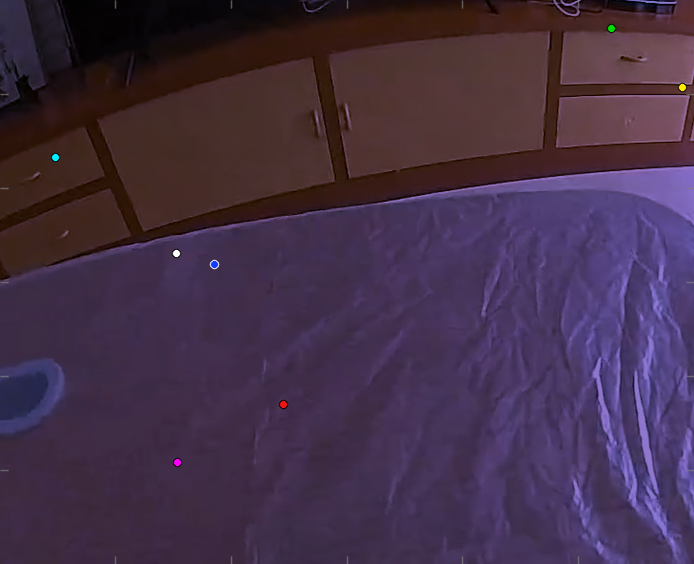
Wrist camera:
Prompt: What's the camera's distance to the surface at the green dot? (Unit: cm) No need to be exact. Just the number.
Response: 132

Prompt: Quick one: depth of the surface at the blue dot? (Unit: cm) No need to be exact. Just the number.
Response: 20

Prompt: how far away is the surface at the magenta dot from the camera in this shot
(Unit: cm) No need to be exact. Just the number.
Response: 14

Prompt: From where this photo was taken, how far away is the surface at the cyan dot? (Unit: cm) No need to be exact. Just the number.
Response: 138

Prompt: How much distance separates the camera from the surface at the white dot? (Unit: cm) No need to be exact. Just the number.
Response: 21

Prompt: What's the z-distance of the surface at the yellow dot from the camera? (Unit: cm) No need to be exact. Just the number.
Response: 144

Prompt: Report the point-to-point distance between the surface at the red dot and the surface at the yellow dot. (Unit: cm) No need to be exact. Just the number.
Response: 171

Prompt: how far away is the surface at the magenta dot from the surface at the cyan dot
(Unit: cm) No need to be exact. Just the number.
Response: 148

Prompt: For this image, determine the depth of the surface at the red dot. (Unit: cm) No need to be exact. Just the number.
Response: 15

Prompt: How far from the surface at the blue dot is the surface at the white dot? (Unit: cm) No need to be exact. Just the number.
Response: 2

